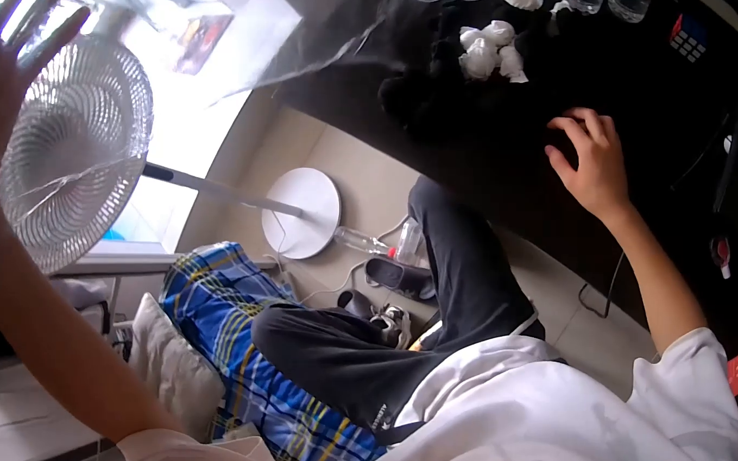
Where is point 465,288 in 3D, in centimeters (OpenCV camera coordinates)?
(17.1, 10.1, 57.2)

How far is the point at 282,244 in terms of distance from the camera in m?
1.292

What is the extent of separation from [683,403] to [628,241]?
20.4 cm

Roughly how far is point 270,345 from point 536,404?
51.6cm

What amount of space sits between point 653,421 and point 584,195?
265mm

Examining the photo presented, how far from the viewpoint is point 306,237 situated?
4.166 feet

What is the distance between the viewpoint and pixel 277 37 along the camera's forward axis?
1.238 meters

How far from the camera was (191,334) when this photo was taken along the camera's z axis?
0.813 metres

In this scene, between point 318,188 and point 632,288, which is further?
point 318,188

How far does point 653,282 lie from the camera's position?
28.9cm

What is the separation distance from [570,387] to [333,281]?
3.241ft

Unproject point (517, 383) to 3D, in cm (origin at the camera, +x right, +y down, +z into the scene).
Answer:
(22.3, 22.6, 42.9)

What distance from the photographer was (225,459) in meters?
0.234

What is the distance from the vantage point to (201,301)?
2.660 ft

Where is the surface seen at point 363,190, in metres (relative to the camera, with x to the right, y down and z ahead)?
(-0.021, -0.146, 1.219)

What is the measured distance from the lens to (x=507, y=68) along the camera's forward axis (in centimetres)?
38.1

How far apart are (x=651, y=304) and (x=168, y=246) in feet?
5.588

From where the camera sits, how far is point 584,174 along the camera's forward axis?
1.089 ft

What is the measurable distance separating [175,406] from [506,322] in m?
0.918
